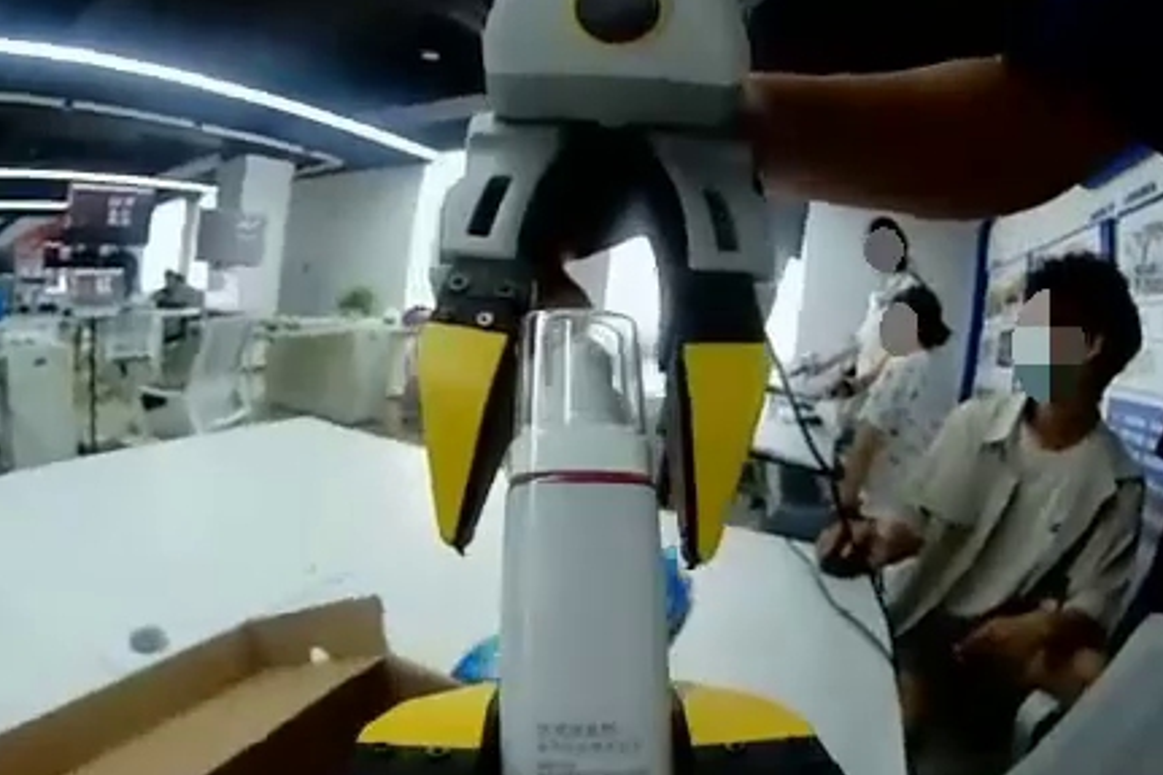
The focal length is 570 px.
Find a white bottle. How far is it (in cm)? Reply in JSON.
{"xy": [584, 695], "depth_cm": 8.5}
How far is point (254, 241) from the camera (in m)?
3.240
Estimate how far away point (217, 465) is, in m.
0.804
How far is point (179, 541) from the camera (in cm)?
53.9
